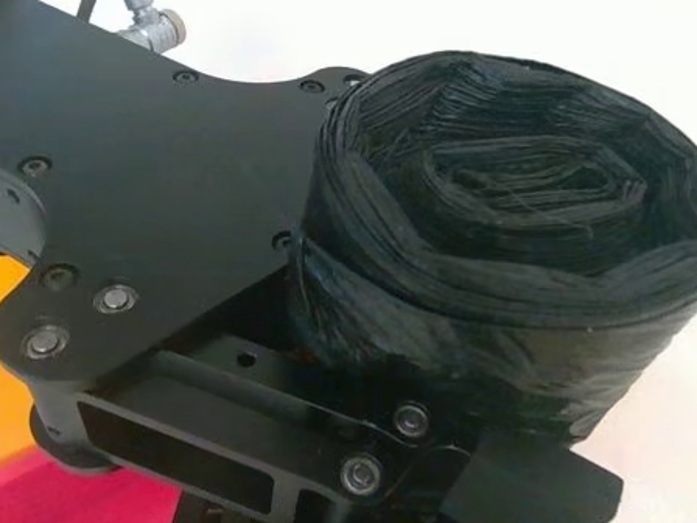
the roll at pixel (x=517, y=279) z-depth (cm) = 8
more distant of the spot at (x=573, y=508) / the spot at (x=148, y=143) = spot at (x=148, y=143)
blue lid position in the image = not found
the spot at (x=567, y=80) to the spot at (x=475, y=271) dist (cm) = 4
